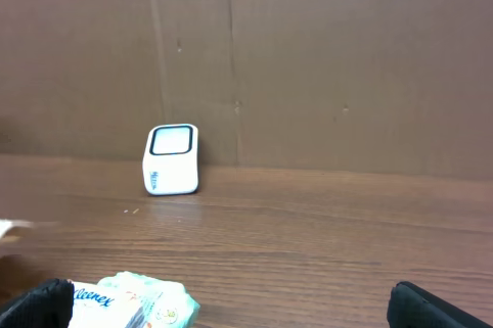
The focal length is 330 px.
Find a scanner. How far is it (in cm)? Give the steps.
Location: (172, 159)
Opposite edges: (142, 160), (197, 159)
Apparent size = √((197 − 142)² + (160 − 159)²) = 55 px
True size ≈ 9.1 cm
Distance = focal length × true size / apparent size = 330 × 9.1 / 55 = 54.6 cm
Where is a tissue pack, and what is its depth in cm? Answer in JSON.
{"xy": [128, 315], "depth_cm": 16.8}
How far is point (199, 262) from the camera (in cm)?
39.6
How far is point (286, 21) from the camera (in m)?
0.534
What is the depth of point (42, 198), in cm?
57.4
